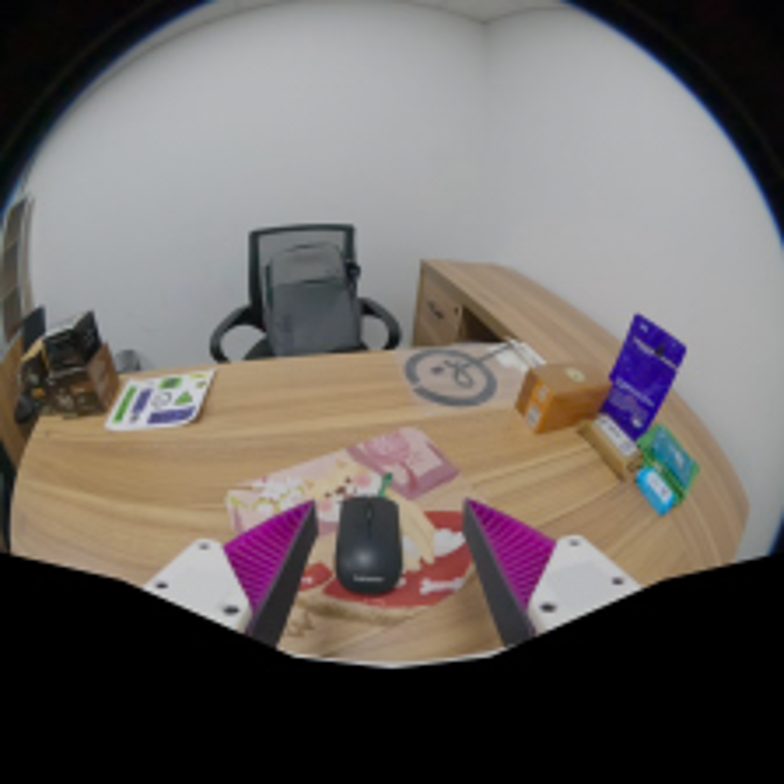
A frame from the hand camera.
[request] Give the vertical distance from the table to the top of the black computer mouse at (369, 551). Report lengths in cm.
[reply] around 3.6 centimetres
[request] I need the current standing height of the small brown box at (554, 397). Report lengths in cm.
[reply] around 7.9 centimetres
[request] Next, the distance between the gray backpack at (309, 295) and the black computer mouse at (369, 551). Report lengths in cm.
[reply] around 92.0 centimetres
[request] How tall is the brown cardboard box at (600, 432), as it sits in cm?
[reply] around 3.3 centimetres
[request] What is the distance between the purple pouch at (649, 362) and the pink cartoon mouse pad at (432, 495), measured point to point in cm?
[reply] around 41.8 centimetres
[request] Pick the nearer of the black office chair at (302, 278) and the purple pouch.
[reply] the purple pouch
